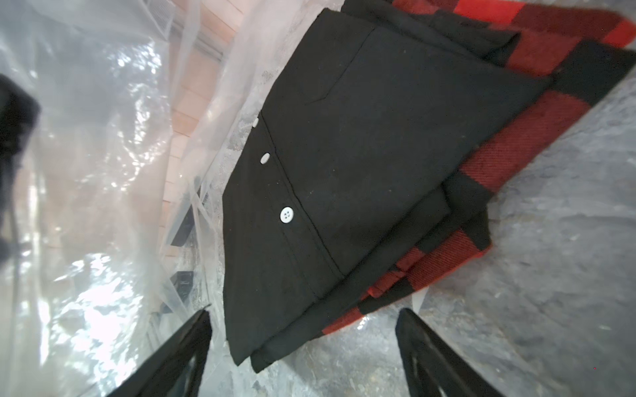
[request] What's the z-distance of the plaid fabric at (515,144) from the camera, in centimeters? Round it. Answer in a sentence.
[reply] The camera is 10cm from the plaid fabric at (515,144).
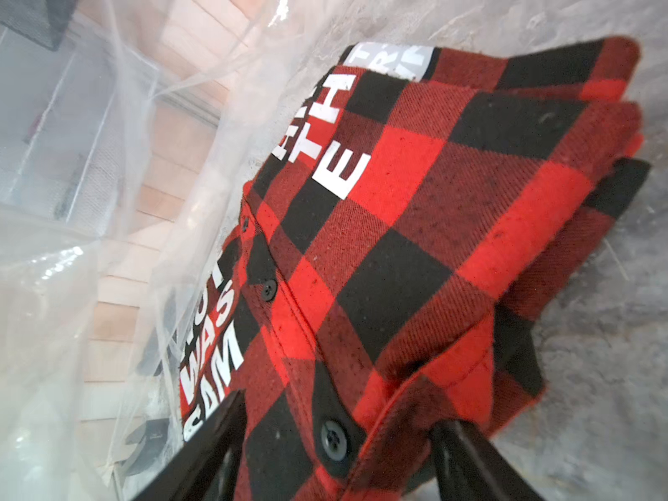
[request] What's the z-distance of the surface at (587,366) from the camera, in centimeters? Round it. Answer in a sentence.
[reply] The camera is 10cm from the surface at (587,366).
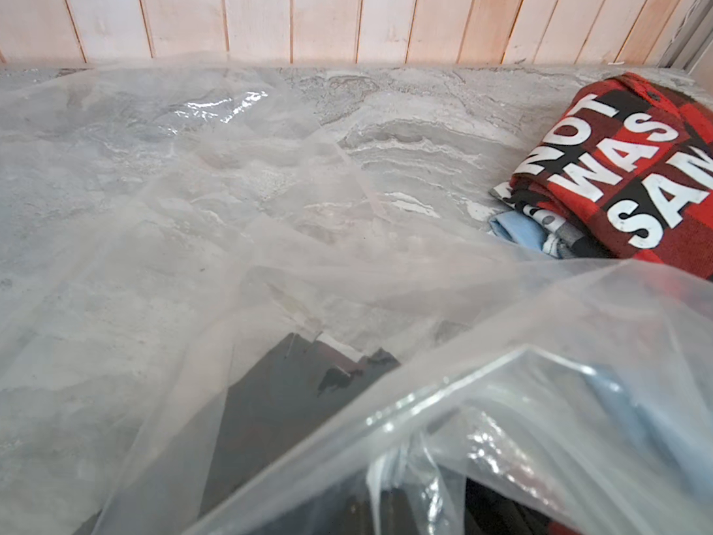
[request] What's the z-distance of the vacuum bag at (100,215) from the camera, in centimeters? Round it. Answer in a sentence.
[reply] The camera is 33cm from the vacuum bag at (100,215).
